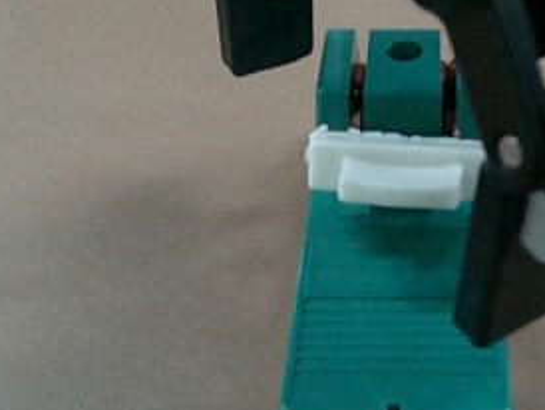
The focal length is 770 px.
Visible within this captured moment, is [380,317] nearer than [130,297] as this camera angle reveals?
Yes

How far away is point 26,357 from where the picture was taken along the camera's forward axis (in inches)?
7.78

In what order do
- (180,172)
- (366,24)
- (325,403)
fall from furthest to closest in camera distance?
1. (366,24)
2. (180,172)
3. (325,403)

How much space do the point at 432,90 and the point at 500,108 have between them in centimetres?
7.2

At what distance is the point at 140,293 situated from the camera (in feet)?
0.681

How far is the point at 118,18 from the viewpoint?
313 millimetres

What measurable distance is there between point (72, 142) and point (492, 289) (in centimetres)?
17.2

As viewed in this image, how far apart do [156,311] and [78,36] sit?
144 mm

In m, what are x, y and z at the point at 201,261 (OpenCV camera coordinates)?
(-0.018, 0.015, 0.213)

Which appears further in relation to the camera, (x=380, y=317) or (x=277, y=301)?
(x=277, y=301)

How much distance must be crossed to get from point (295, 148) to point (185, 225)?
43mm

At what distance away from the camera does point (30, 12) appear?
32.4 centimetres

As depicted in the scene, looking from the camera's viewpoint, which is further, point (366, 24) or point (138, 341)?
point (366, 24)

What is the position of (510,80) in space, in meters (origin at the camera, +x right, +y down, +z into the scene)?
(0.032, -0.017, 0.103)

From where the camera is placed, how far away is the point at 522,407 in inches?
6.50

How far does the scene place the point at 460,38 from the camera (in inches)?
4.22

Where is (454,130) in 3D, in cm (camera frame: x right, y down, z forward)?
(4.3, -1.8, 18.1)

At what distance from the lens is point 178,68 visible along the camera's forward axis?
282 millimetres

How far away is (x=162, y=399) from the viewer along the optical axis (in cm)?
18.2

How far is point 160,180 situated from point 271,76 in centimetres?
5.9

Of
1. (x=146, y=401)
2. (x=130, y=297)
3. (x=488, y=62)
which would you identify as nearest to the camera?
(x=488, y=62)

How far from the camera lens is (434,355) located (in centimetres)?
14.4

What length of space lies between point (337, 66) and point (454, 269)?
0.060 meters
